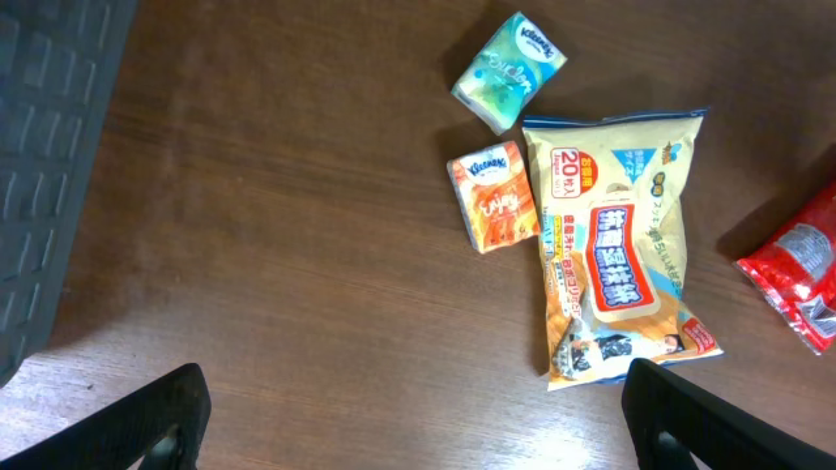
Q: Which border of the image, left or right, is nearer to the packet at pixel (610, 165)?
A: right
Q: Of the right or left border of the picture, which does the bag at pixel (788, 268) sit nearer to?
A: right
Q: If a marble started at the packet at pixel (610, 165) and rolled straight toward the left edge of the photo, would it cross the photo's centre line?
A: yes
